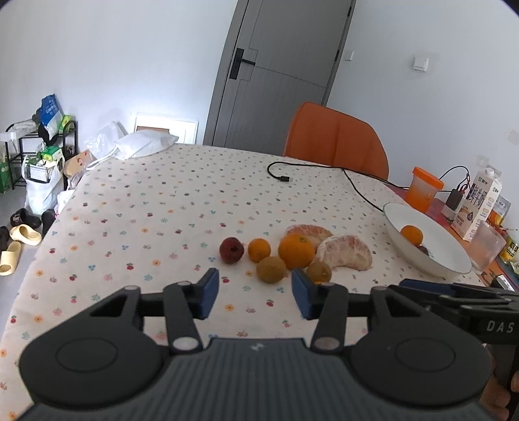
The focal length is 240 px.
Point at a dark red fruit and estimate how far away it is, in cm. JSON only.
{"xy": [231, 249], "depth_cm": 23.2}
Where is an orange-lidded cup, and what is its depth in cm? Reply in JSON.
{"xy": [424, 187], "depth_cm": 53.5}
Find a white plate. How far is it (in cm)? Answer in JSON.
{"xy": [449, 260], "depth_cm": 34.1}
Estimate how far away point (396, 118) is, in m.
1.12
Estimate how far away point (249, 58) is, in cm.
144.0
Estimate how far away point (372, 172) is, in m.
0.89
